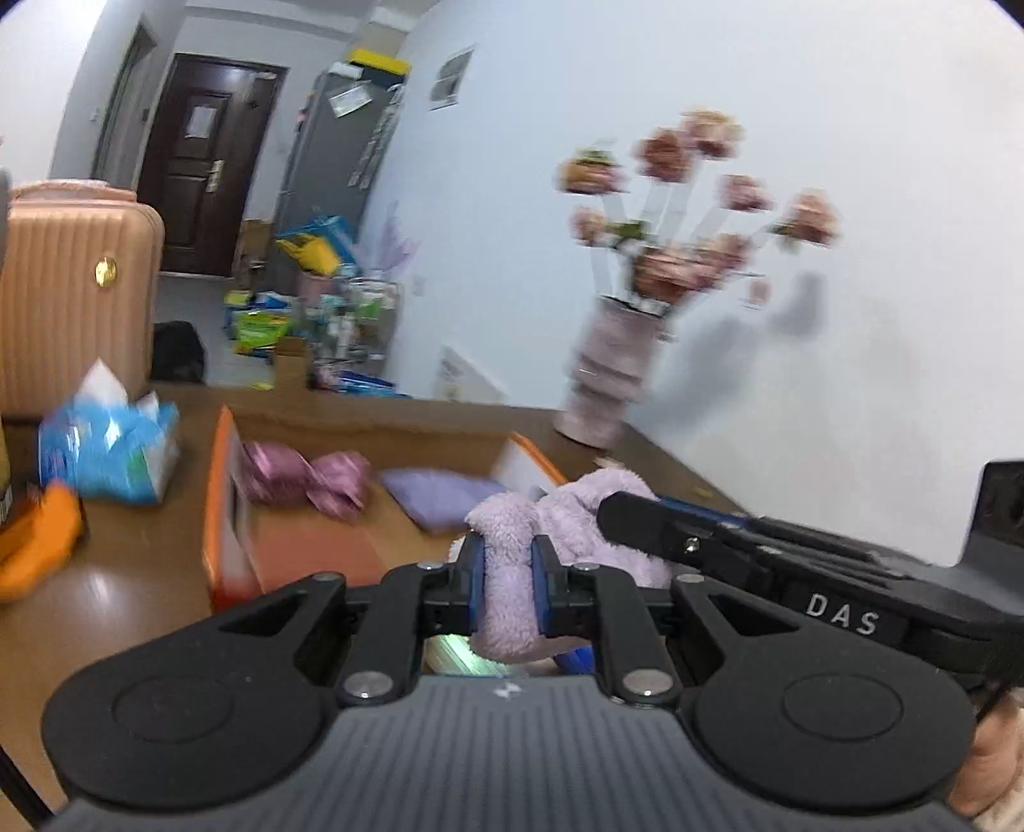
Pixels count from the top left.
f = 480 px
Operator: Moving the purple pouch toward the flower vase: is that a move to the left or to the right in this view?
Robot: right
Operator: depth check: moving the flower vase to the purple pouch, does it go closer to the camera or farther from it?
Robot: closer
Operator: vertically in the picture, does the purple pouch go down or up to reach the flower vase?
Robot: up
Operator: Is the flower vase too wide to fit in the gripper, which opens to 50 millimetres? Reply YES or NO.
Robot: YES
